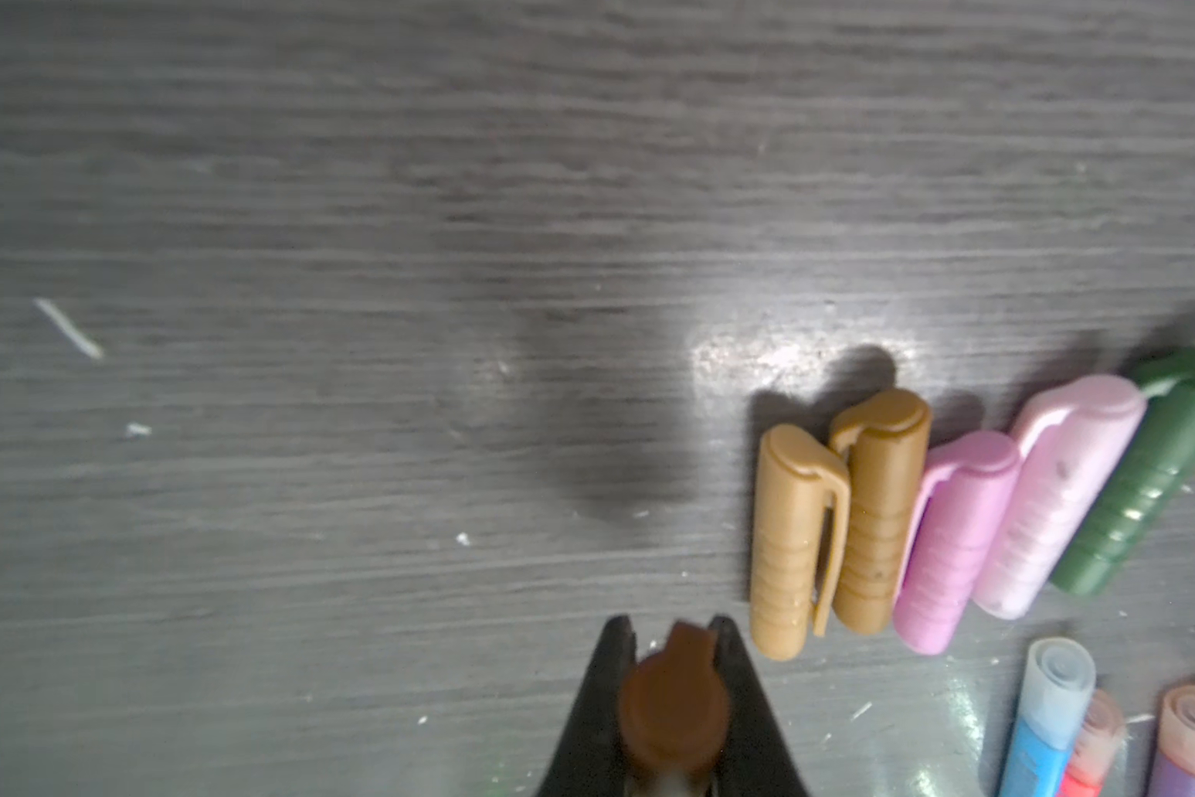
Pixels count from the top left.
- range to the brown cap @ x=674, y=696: 6.7 centimeters
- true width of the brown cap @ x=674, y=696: 1.4 centimeters
